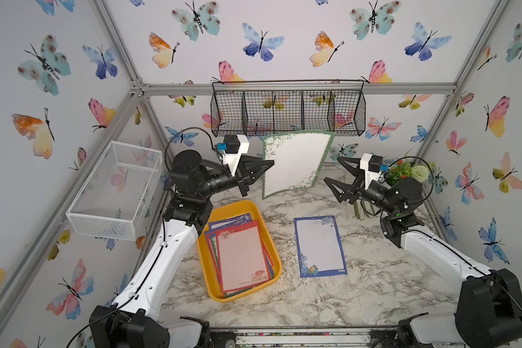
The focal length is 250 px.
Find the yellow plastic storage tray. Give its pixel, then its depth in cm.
(242, 208), 99.9 cm
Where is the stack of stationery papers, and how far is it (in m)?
(237, 247), 1.295 m
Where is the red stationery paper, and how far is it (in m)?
(238, 246), 1.301 m
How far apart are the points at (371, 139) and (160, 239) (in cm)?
98.9
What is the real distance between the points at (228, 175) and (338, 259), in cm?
56.4
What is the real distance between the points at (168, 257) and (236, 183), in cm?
21.2
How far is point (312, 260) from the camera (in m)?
0.923
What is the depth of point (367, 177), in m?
0.628
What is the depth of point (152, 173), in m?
0.722
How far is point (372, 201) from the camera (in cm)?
66.9
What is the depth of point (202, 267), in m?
0.844
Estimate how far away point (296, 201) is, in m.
1.094
